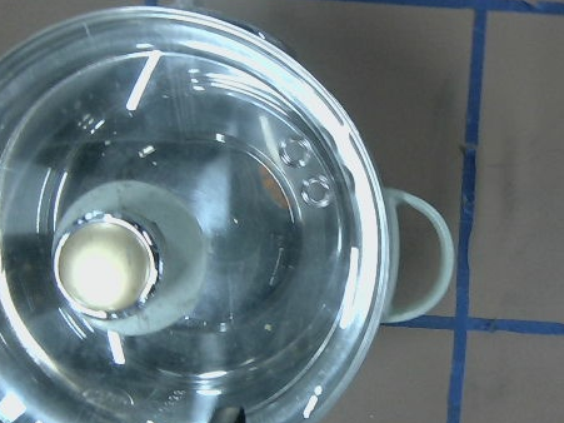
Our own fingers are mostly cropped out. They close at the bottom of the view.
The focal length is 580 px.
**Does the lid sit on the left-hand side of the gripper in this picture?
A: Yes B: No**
A: Yes

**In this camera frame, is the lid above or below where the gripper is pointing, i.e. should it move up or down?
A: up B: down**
A: up

